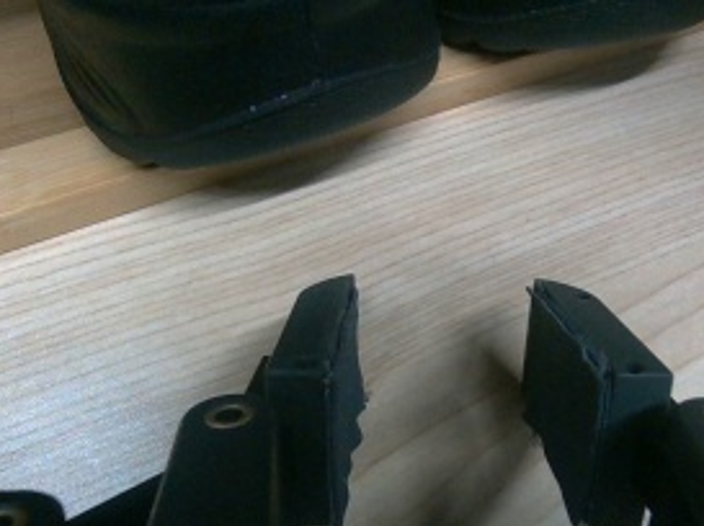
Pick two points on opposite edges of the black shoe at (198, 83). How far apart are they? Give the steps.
Physical size ≈ 7.6 cm
Opposite edges: (65, 83), (424, 83)
Apparent size = 424 - 65 = 359 px
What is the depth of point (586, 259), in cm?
12.7
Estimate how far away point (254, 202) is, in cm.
13.2
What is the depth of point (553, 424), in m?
0.084
